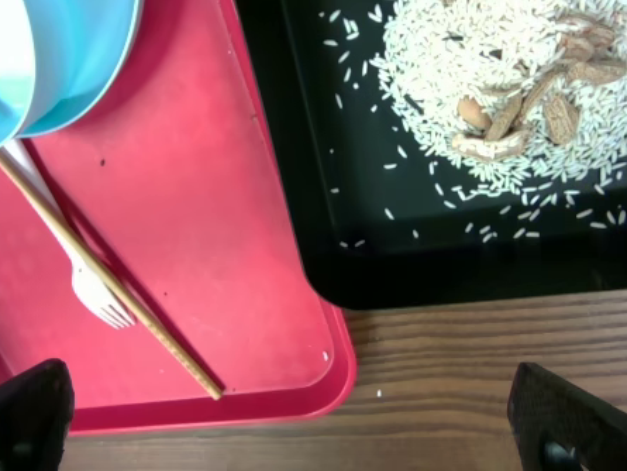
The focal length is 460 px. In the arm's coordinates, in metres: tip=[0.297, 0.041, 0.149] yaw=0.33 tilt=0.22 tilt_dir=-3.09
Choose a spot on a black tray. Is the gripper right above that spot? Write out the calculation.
Black tray: pixel (337, 144)
Where the gripper would land: (354, 176)
Offset right in the picture ≈ -0.009 m
Offset up in the picture ≈ 0.017 m
Picture right, in the arm's axes = (cos(yaw), sin(yaw)) = (cos(0.33), sin(0.33)) = (0.946, 0.324)
Picture up, in the arm's axes = (-sin(yaw), cos(yaw)) = (-0.324, 0.946)
Move = offset right · picture right + offset up · picture up = -0.009 · (0.946, 0.324) + 0.017 · (-0.324, 0.946) = (-0.014, 0.013) m
Goal = tip + move = (0.297, 0.041) + (-0.014, 0.013) = (0.283, 0.054) m
Distance to move = √((-0.014)² + 0.013²) = 0.019 m
Lined up (within 0.02 m)? 0.019 < 0.02, so yes
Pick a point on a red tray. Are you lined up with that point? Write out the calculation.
Red tray: pixel (158, 169)
Where the gripper would land: (354, 176)
Offset right in the picture ≈ -0.112 m
Offset up in the picture ≈ -0.004 m
Picture right, in the arm's axes = (cos(yaw), sin(yaw)) = (cos(0.33), sin(0.33)) = (0.946, 0.324)
Picture up, in the arm's axes = (-sin(yaw), cos(yaw)) = (-0.324, 0.946)
Move = offset right · picture right + offset up · picture up = -0.112 · (0.946, 0.324) + (-0.004) · (-0.324, 0.946) = (-0.105, -0.040) m
Goal = tip + move = (0.297, 0.041) + (-0.105, -0.040) = (0.192, 0.001) m
Distance to move = √((-0.105)² + (-0.040)²) = 0.112 m
Lined up (within 0.02 m)? 0.112 ≥ 0.02, so no
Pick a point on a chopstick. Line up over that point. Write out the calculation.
Chopstick: pixel (83, 250)
Where the gripper would land: (354, 176)
Offset right in the picture ≈ -0.166 m
Offset up in the picture ≈ -0.057 m
Picture right, in the arm's axes = (cos(yaw), sin(yaw)) = (cos(0.33), sin(0.33)) = (0.946, 0.324)
Picture up, in the arm's axes = (-sin(yaw), cos(yaw)) = (-0.324, 0.946)
Move = offset right · picture right + offset up · picture up = -0.166 · (0.946, 0.324) + (-0.057) · (-0.324, 0.946) = (-0.139, -0.108) m
Goal = tip + move = (0.297, 0.041) + (-0.139, -0.108) = (0.158, -0.067) m
Distance to move = √((-0.139)² + (-0.108)²) = 0.176 m
Already lined up (within 0.02 m)? 0.176 ≥ 0.02, so no
